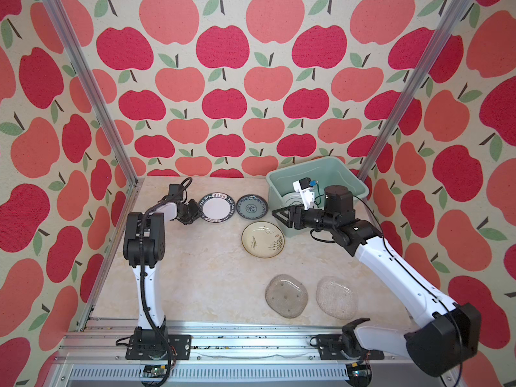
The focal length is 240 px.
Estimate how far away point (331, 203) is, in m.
0.600
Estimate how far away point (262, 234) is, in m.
1.025
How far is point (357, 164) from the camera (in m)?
1.193
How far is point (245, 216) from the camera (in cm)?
107.9
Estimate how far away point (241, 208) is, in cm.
111.3
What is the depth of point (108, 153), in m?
1.070
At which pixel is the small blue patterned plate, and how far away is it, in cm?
(252, 207), 111.6 cm
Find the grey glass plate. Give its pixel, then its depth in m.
(286, 295), 0.864 m
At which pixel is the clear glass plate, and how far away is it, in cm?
(336, 297), 85.7 cm
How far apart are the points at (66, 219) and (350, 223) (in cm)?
86.6
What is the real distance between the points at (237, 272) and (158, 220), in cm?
42.8
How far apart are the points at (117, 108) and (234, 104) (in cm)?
48.2
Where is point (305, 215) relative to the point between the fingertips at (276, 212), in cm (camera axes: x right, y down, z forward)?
6.5, 0.6, -8.5
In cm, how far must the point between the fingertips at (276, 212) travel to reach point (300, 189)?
11.4
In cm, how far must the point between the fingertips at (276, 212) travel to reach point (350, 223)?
22.2
